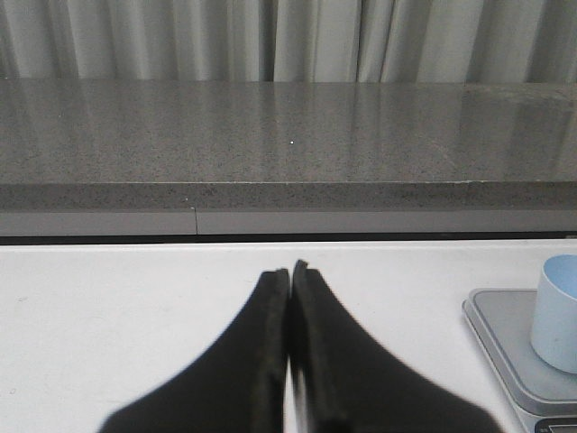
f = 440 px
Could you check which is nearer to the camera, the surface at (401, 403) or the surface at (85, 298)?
the surface at (401, 403)
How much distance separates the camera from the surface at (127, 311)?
It's 0.498 meters away.
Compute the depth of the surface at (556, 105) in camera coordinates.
Its depth is about 0.969 meters.
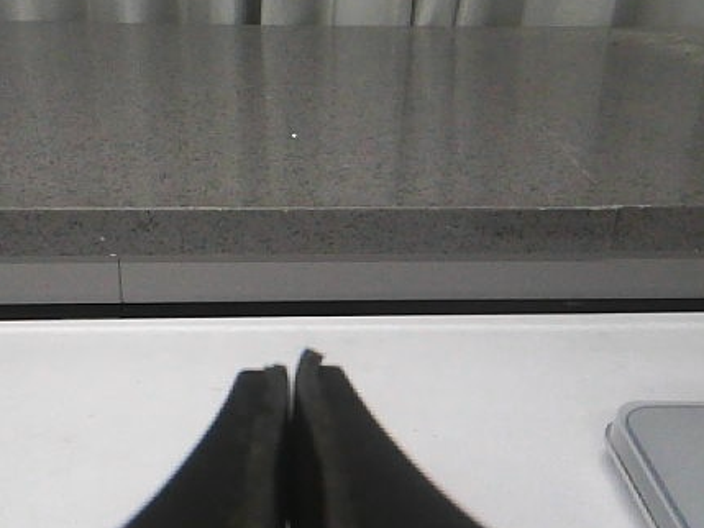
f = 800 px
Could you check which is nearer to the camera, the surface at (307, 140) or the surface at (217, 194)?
the surface at (217, 194)
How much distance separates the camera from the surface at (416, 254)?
It's 0.615 meters away.
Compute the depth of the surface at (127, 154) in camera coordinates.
Its depth is about 0.662 meters.
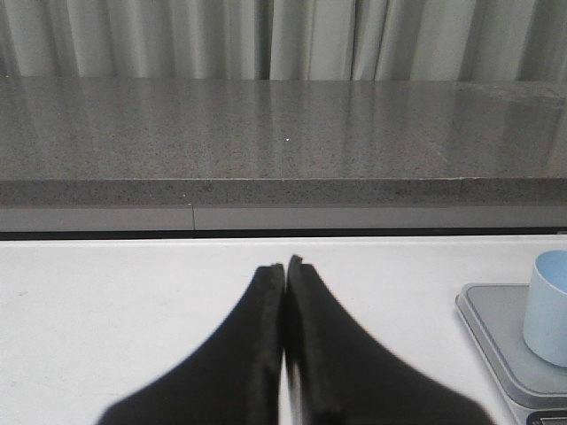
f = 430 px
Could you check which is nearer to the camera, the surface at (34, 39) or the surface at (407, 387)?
the surface at (407, 387)
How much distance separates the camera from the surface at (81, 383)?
It's 0.403 meters away.
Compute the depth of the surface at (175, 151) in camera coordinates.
Its depth is about 0.668 meters.
